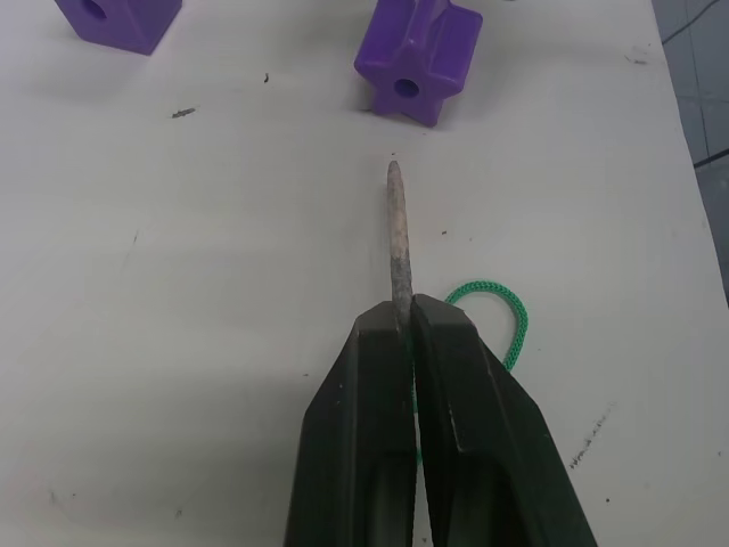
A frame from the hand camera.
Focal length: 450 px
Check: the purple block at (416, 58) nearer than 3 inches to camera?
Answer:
no
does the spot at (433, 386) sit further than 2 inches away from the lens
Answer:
yes
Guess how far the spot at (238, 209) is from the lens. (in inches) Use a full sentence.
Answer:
The range from the camera to the spot at (238, 209) is 5.3 inches.
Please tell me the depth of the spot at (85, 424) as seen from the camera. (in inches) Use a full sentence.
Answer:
The distance between the lens and the spot at (85, 424) is 4.3 inches.
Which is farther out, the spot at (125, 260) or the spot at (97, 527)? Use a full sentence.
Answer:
Given the spot at (125, 260) and the spot at (97, 527), the farther one from the lens is the spot at (125, 260).
